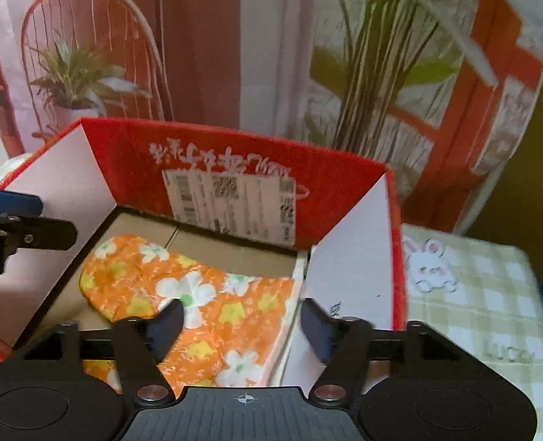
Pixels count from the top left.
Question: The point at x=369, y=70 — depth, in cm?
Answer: 34.9cm.

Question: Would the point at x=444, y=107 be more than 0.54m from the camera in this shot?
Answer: No.

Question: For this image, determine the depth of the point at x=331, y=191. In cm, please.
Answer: 25.8cm.

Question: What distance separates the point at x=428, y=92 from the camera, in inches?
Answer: 13.2in.

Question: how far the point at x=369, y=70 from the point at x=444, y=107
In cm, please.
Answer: 11.3cm.

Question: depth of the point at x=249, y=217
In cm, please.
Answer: 29.7cm.

